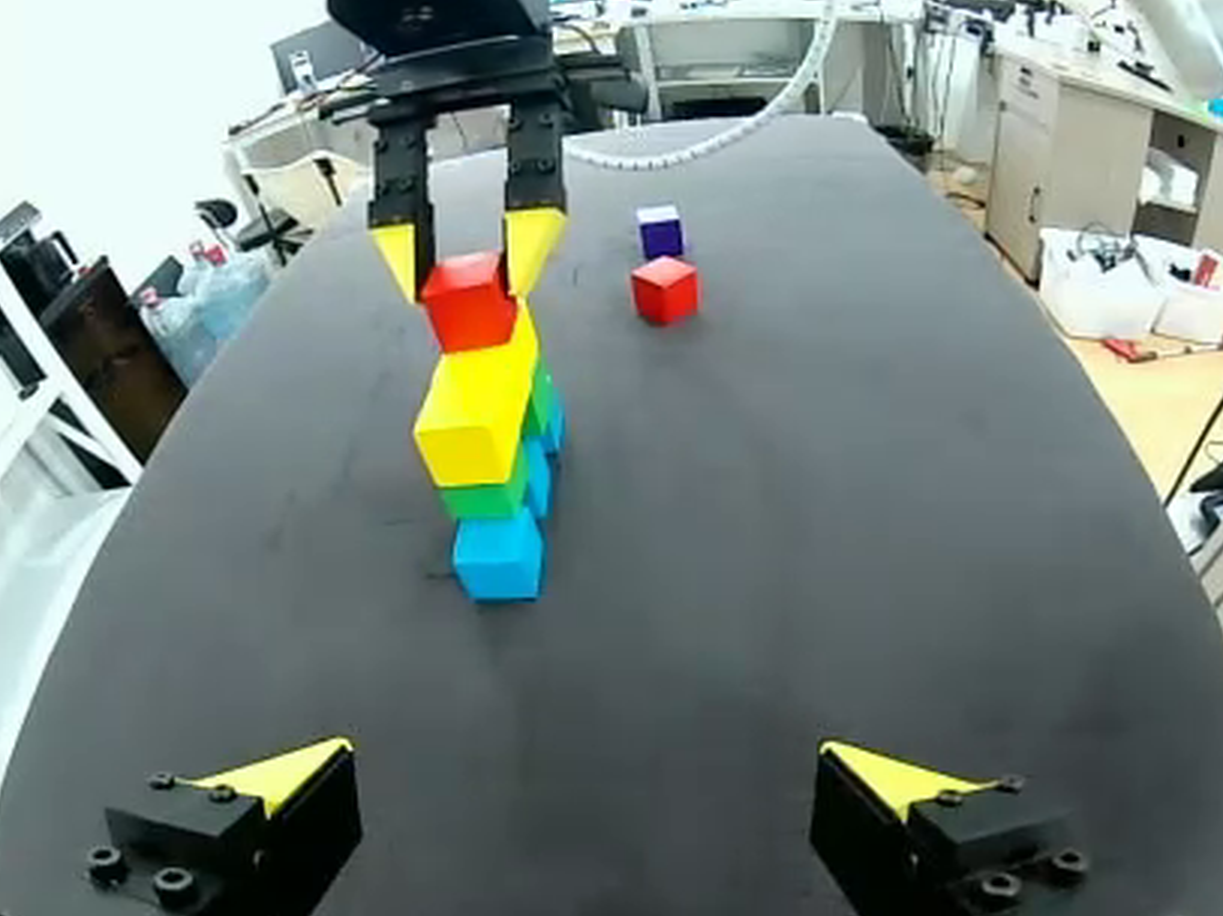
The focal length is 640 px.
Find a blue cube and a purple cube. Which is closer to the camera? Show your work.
Blue cube: pixel (497, 551), depth ≈ 25.9 cm
Purple cube: pixel (662, 238), depth ≈ 43.8 cm
Depths: 25.9 < 43.8
Closer to the camera: blue cube
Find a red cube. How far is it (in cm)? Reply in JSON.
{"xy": [470, 310], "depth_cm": 23.6}
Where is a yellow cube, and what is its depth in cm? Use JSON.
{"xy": [470, 424], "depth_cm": 22.1}
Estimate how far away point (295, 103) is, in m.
2.197
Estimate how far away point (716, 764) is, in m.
0.215
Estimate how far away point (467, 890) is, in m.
0.199
